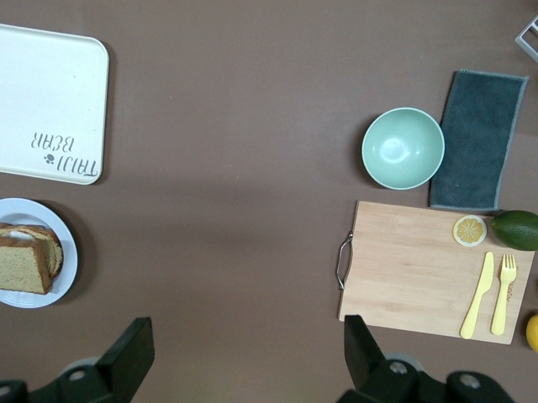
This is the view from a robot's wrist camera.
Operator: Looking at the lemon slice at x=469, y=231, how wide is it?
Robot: about 5.9 cm
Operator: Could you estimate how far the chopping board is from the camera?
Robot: about 60.3 cm
